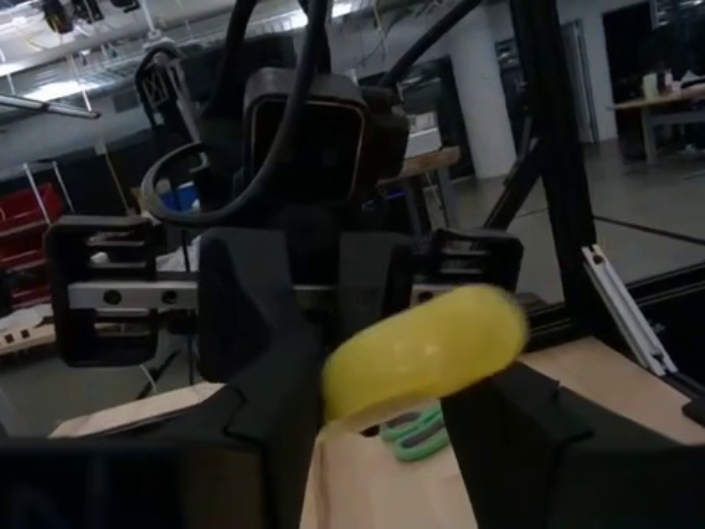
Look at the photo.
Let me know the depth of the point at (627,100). about 181.7 in
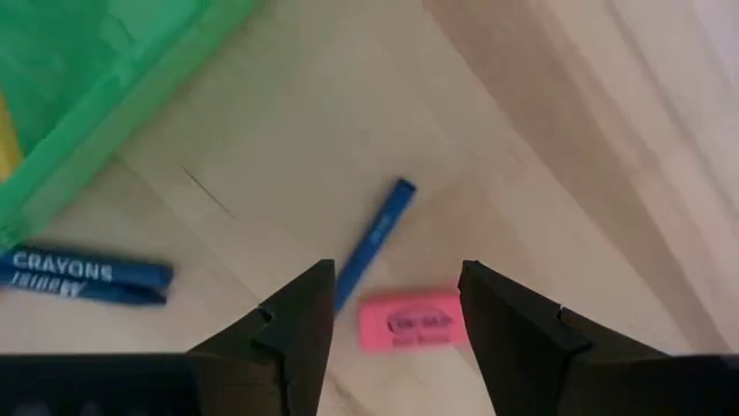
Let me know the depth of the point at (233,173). about 5.2 in
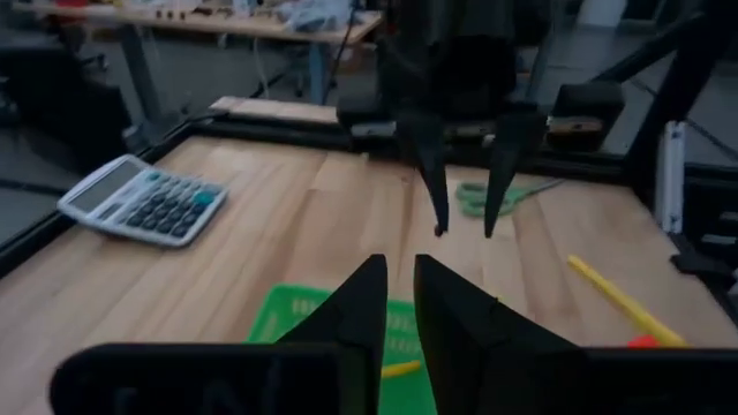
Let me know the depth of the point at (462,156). about 22.9 in
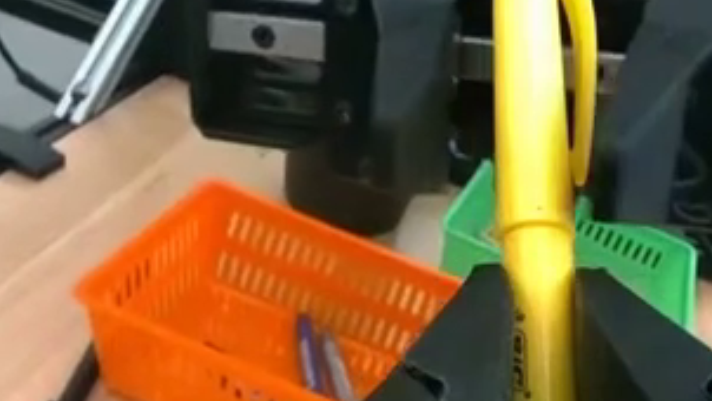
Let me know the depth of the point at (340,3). about 6.8 in
